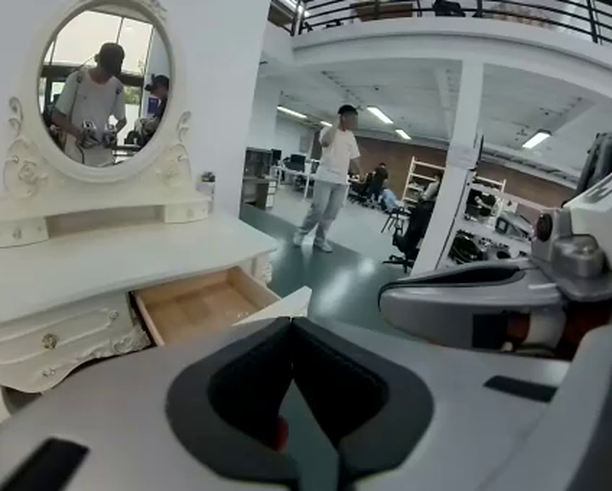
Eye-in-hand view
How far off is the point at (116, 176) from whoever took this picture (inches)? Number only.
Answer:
22.2
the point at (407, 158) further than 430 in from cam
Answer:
No.
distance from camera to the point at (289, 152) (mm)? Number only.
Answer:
5402
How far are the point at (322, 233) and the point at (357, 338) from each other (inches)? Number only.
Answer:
112.6
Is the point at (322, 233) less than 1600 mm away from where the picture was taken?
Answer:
No.
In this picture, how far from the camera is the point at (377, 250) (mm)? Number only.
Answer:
3507
